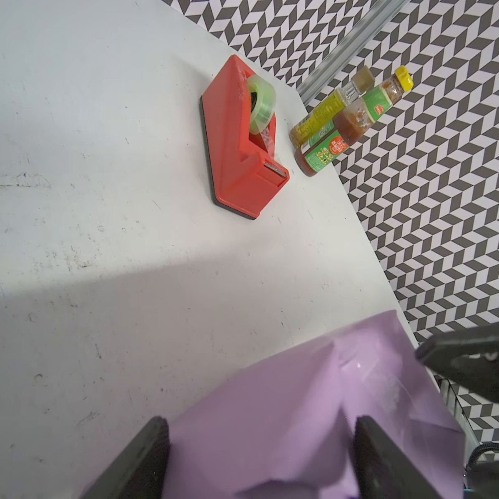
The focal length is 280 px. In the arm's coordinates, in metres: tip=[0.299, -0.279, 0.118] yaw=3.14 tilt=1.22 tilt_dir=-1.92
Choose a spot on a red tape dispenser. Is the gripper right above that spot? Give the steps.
Red tape dispenser: pixel (237, 102)
Where the gripper would land: (248, 427)
Gap right in the image ≈ 0.020 m (measured in the arm's xy plane; from this camera angle, the point appears left of the landing spot)
Gap up in the image ≈ 0.284 m
Image right, in the arm's axes = (cos(yaw), sin(yaw)) = (cos(3.14), sin(3.14)) = (-1.000, 0.002)
Image up, in the arm's axes = (-sin(yaw), cos(yaw)) = (-0.002, -1.000)
Move = gap right · image right + gap up · image up = 0.020 · (-1.000, 0.002) + 0.284 · (-0.002, -1.000) = (-0.021, -0.284) m
New position = tip + move = (0.299, -0.279) + (-0.021, -0.284) = (0.278, -0.563) m
Distance to move = √((-0.021)² + (-0.284)²) = 0.285 m
Lined up (within 0.02 m)? 0.285 ≥ 0.02, so no
